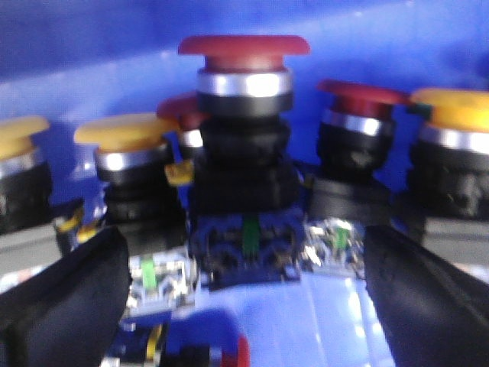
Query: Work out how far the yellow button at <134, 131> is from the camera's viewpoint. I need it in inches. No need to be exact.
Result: About 5 in from the camera.
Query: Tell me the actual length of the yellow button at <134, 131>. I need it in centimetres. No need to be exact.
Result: Around 4 cm, longest side.
